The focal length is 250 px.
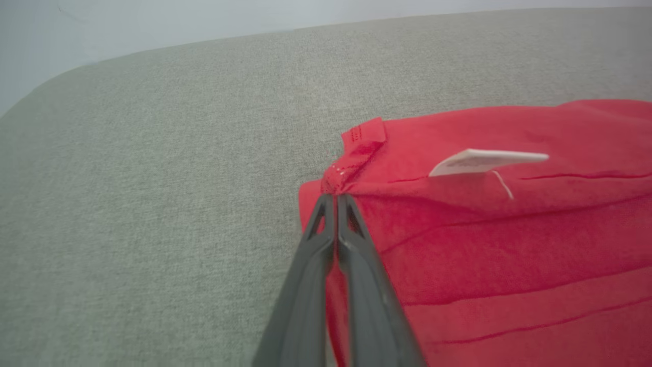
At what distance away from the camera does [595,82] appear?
0.19 meters

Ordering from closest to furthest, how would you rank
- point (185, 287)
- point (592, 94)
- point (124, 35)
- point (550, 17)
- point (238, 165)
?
point (185, 287) < point (238, 165) < point (592, 94) < point (550, 17) < point (124, 35)

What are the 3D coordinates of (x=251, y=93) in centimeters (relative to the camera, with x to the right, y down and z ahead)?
(-6.1, -8.0, 19.7)

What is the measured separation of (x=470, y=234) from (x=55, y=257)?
0.23 meters

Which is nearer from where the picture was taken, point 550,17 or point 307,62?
point 307,62

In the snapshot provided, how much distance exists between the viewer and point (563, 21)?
268mm

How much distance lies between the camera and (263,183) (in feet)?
0.48

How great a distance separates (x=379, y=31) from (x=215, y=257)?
27.2cm

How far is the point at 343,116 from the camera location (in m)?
0.17

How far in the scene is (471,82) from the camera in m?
0.19

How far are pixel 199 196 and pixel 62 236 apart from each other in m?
0.08

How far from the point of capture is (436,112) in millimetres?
173

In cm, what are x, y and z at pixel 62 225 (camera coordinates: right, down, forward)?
(-16.1, 1.9, 14.1)

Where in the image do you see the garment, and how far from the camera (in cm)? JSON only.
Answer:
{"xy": [484, 244], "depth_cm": 11.9}

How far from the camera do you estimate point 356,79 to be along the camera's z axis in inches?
7.90

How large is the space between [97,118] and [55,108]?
7.4 cm

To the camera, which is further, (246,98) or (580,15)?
(580,15)

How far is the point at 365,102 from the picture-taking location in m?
0.18
